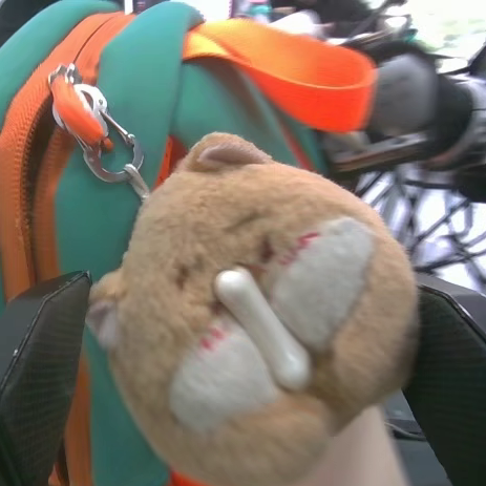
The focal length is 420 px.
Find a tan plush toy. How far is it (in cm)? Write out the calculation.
Location: (253, 319)
Edge pixels: (134, 418), (364, 203)
Apparent size = sqrt((364 - 134)^2 + (418 - 203)^2) = 315 px
True size ≈ 6.4 cm
Distance = focal length * true size / apparent size = 420 * 6.4 / 315 = 8.5 cm
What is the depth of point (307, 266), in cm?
7.9
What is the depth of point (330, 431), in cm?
7.8
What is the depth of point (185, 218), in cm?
9.4
